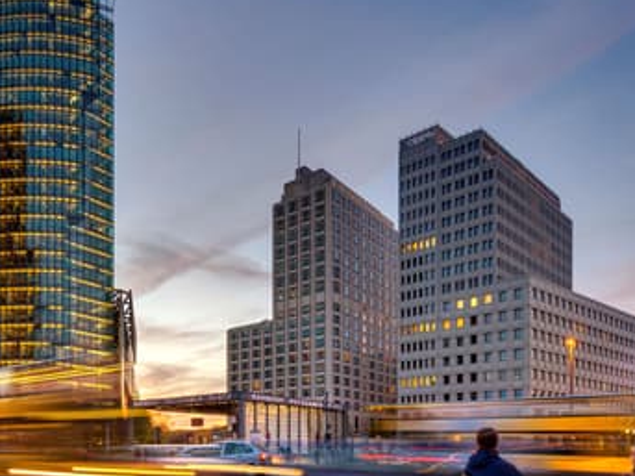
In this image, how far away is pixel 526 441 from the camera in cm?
2988

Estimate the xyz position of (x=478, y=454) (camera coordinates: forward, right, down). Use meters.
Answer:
(5.81, 1.46, 1.99)

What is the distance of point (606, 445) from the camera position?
2830 cm

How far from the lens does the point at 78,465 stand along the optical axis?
2179cm

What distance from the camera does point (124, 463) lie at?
80.9 feet

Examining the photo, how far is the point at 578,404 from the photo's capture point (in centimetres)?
2923

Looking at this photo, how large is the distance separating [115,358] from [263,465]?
11649 mm

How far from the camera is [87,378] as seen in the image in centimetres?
2038

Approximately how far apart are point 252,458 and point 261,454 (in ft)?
4.66

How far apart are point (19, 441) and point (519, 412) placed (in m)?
21.9

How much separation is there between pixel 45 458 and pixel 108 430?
92.8 inches

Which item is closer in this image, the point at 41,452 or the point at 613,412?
the point at 41,452

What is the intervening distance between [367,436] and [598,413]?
48.5 ft

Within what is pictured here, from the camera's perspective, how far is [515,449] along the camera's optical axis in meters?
29.9

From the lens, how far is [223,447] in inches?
1218

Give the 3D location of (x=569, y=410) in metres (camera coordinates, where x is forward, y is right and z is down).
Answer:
(29.34, 11.28, 7.86)

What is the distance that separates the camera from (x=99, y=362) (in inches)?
818

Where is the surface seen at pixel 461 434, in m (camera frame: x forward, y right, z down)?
(31.91, 7.15, 9.88)

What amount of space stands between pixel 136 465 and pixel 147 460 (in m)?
1.92
